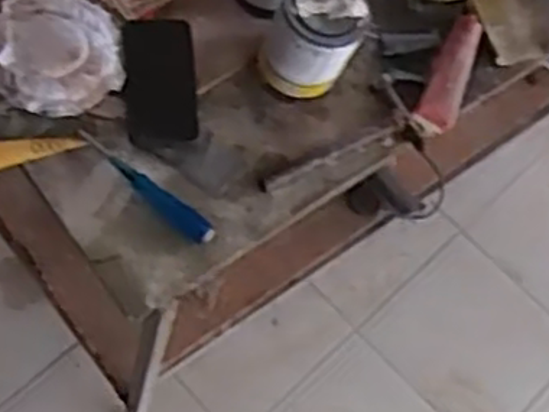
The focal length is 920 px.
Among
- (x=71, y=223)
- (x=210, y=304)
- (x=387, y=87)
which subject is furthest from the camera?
(x=210, y=304)

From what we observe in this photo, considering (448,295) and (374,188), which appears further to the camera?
(448,295)

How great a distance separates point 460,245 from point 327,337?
1.096 ft

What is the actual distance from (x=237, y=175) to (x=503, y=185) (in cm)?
91.6

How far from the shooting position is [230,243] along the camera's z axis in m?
1.03

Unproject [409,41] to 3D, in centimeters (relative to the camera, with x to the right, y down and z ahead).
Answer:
(17.0, -20.9, 119.4)

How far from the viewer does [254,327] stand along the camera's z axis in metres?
1.60

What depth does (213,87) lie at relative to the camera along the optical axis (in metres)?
1.11

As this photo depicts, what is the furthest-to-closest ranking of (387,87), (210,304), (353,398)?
(353,398)
(210,304)
(387,87)

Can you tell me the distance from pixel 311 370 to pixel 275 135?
2.082 ft

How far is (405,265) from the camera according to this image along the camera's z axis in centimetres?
172.3

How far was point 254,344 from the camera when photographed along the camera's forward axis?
1591mm

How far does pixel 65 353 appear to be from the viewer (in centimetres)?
155.2

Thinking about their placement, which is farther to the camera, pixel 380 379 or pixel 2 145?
pixel 380 379

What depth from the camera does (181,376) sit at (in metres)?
1.54

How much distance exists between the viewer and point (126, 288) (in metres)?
0.98

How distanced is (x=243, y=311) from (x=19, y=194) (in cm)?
41.1

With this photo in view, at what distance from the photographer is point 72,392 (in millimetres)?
1522

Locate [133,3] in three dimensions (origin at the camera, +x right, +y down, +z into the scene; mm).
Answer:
(-174, -250, 1129)

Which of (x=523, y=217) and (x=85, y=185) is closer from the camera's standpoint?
(x=85, y=185)

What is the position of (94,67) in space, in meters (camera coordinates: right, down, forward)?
(-0.209, -0.161, 1.058)

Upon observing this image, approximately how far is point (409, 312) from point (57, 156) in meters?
0.87

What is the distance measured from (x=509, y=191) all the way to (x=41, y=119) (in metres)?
1.07
